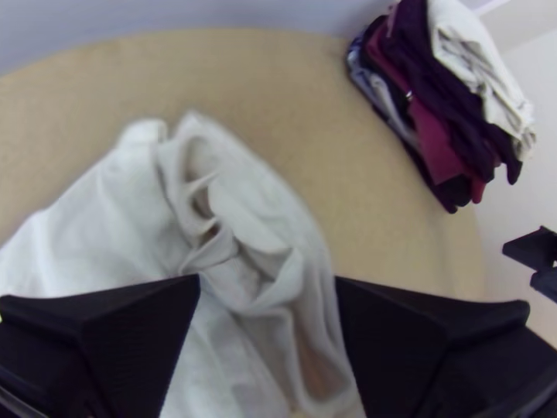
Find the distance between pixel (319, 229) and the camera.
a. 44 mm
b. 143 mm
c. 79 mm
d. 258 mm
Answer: d.
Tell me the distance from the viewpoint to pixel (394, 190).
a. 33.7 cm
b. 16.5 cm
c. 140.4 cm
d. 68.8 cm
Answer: a.
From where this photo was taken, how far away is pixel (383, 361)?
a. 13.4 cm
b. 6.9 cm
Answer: b.
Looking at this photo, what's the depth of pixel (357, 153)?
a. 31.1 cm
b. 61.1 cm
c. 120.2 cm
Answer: a.
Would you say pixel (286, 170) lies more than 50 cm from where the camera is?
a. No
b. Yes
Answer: a.
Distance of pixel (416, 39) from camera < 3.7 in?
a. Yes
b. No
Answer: b.
